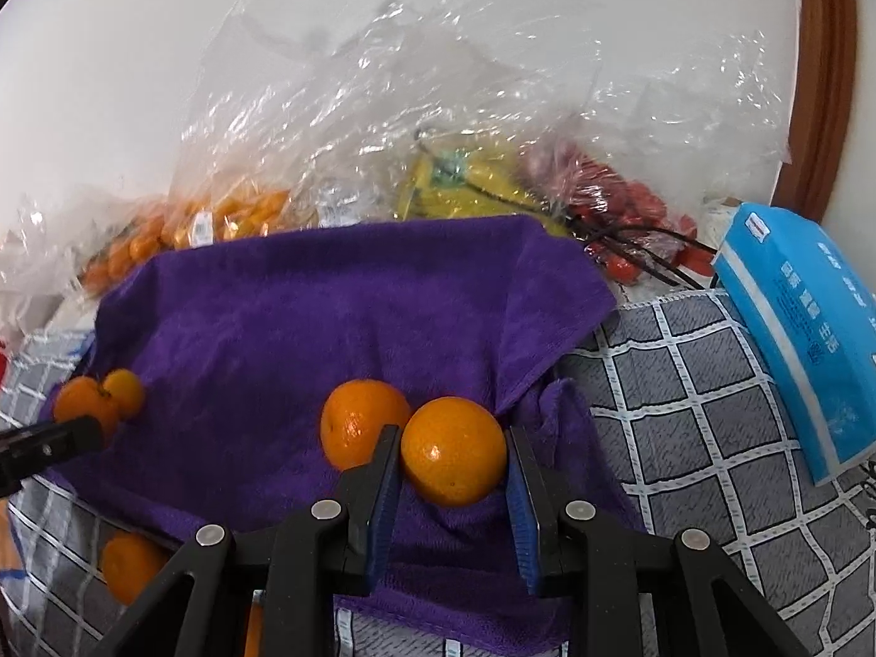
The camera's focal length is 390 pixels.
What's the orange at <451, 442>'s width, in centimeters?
2.9 cm
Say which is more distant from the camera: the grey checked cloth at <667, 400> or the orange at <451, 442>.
the grey checked cloth
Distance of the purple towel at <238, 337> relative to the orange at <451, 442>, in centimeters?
19.6 cm
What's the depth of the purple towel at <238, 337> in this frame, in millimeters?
231 mm
